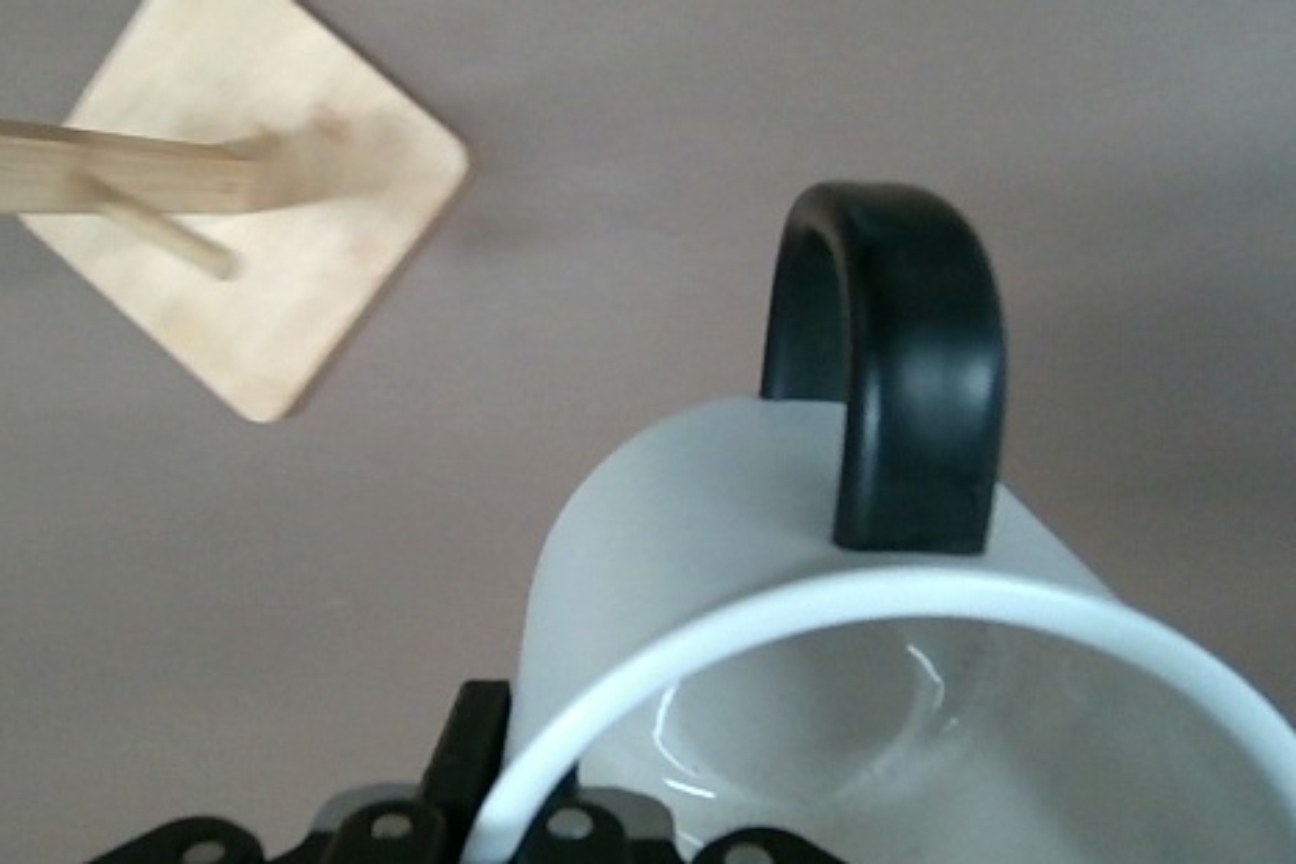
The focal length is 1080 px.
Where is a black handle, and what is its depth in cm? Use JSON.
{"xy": [890, 366], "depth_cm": 10.8}
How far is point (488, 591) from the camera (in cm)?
49.4
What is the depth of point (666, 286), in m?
0.460
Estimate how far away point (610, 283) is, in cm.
46.4
